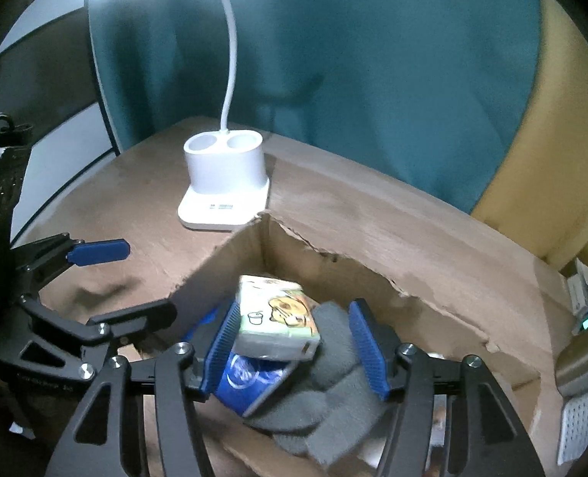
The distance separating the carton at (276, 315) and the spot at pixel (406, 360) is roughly 0.073 m.
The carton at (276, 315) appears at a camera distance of 0.123 m.
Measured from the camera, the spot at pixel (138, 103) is 0.361 m away.
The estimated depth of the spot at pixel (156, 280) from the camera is 0.199 m.
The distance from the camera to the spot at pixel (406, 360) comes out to 0.068 m.
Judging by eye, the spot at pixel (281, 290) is 0.143 m from the camera.
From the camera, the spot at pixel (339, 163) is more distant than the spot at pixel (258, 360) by 0.212 m.
